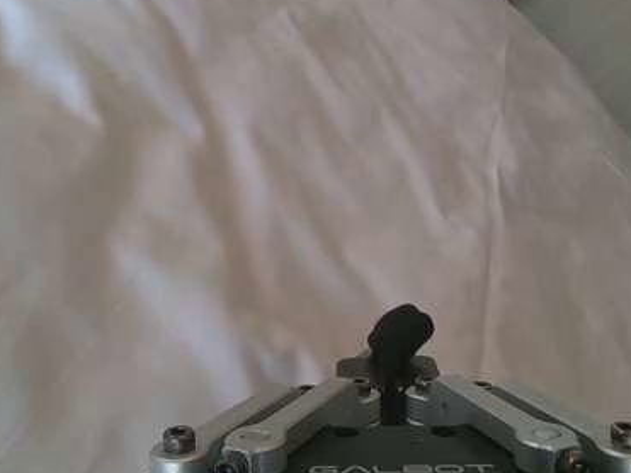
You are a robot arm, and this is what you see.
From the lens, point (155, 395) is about 20.9 centimeters away.
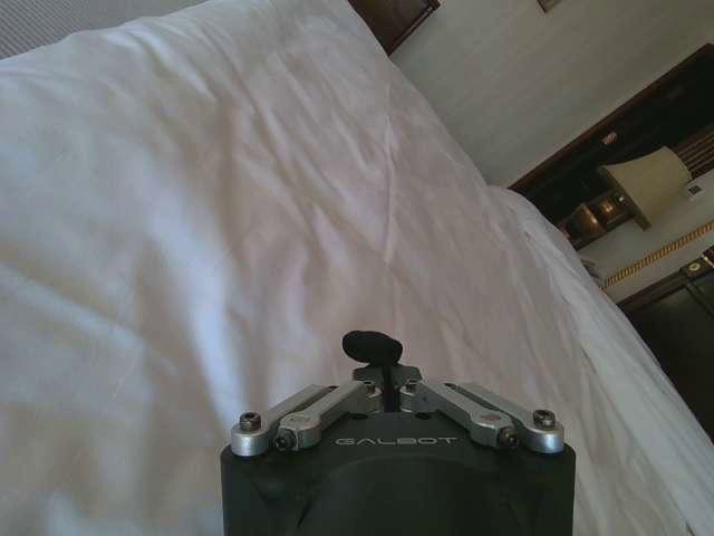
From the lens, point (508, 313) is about 71.0 centimeters away.
